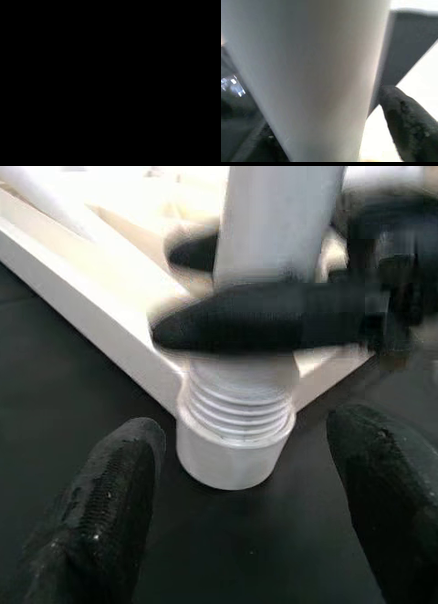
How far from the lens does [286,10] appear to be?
0.152 ft

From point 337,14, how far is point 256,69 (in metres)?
0.043

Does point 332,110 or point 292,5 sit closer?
point 292,5

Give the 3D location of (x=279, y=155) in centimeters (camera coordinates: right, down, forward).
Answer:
(-2.5, 3.7, 6.7)

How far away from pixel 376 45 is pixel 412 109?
0.037m

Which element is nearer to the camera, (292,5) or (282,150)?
(292,5)

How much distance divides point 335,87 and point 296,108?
0.070ft

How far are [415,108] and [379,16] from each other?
49 millimetres

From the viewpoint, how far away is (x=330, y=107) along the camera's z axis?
0.213ft

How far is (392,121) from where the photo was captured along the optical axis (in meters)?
0.069

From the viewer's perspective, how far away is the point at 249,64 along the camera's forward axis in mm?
62

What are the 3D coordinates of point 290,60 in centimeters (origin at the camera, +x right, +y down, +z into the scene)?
(-1.5, -0.7, 5.4)

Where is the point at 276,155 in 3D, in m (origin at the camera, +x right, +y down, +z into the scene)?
(-0.026, 0.037, 0.067)

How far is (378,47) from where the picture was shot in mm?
66

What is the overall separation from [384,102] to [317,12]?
0.054 metres

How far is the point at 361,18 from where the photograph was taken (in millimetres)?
52

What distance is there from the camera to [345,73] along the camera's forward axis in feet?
0.193

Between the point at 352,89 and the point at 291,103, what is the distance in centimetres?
3.0

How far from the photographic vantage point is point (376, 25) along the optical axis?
0.207 ft

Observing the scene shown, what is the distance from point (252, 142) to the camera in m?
0.063
